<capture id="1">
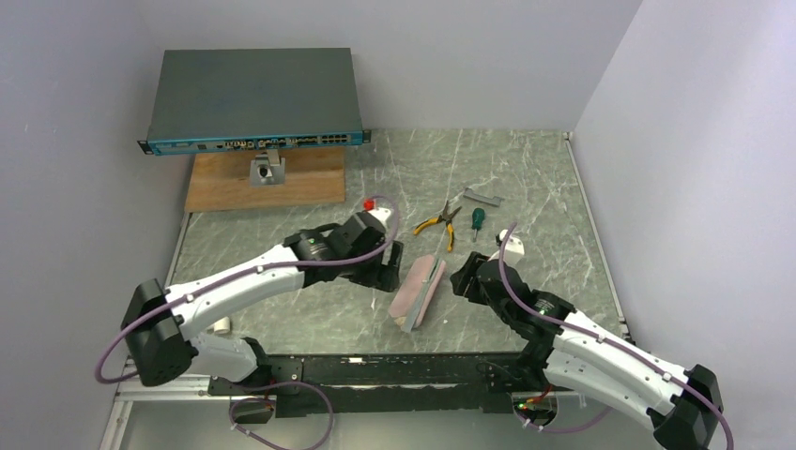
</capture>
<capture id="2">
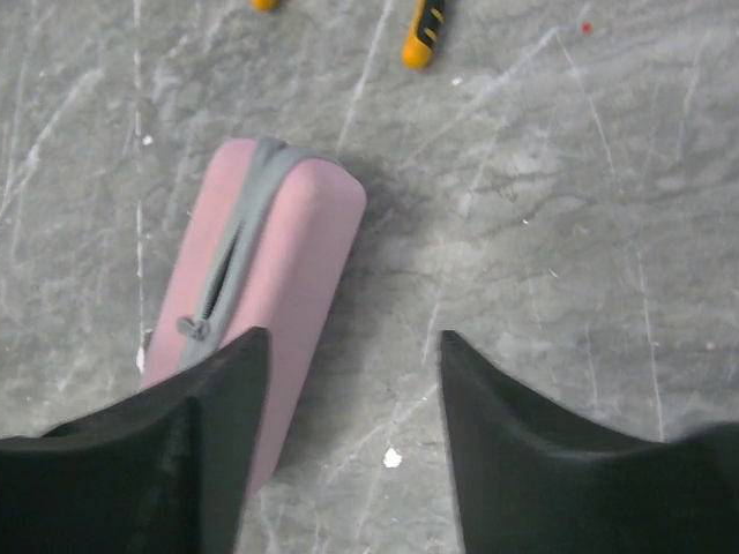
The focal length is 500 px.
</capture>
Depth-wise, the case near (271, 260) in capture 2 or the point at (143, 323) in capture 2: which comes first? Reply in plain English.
Of the case near (271, 260) in capture 2 and the point at (143, 323) in capture 2, the one in front from the camera's view is the case near (271, 260) in capture 2.
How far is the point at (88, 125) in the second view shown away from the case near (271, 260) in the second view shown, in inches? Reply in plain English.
Measured in 3D, the distance from the point at (88, 125) in the second view shown to the case near (271, 260) in the second view shown is 9.4 inches.
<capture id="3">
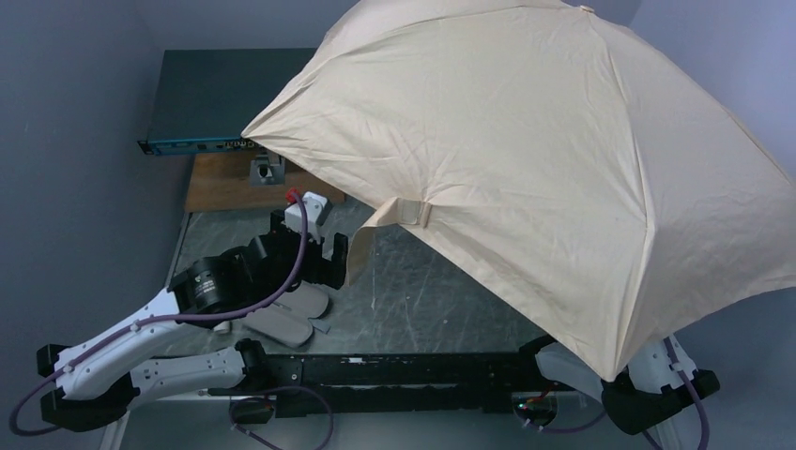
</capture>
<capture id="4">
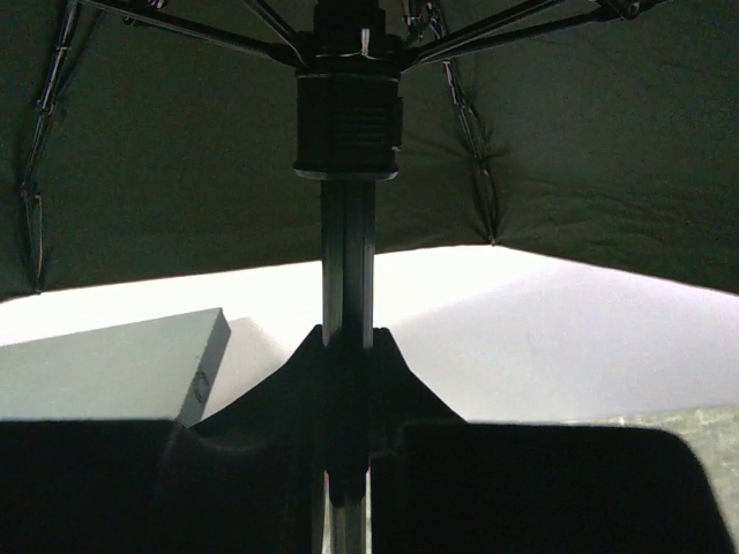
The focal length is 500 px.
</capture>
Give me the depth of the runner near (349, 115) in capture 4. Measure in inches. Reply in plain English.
The camera sees the runner near (349, 115) in capture 4 at a depth of 3.9 inches.
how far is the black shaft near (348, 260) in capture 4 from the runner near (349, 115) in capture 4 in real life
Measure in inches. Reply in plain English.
The actual distance between the runner near (349, 115) in capture 4 and the black shaft near (348, 260) in capture 4 is close to 1.2 inches.
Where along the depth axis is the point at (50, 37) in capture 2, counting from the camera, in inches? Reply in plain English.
The range from the camera to the point at (50, 37) in capture 2 is 14.3 inches.
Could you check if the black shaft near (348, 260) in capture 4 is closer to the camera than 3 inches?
no
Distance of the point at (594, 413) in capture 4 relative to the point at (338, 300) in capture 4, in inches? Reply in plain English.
distance from the point at (338, 300) in capture 4 to the point at (594, 413) in capture 4 is roughly 27.7 inches
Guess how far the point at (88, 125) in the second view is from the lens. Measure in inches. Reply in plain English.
From the lens, the point at (88, 125) in the second view is about 13.6 inches away.
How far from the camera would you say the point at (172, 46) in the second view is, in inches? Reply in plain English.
The camera's distance to the point at (172, 46) in the second view comes out to 12.2 inches.
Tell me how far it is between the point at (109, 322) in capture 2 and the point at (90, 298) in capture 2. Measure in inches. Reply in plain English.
Measured point to point, the point at (109, 322) in capture 2 and the point at (90, 298) in capture 2 are 1.0 inches apart.
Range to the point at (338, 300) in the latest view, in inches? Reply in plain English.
Looking through the camera, the point at (338, 300) in the latest view is about 4.4 inches away.
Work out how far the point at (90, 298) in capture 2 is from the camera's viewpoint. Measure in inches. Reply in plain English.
The distance from the camera to the point at (90, 298) in capture 2 is 13.5 inches.
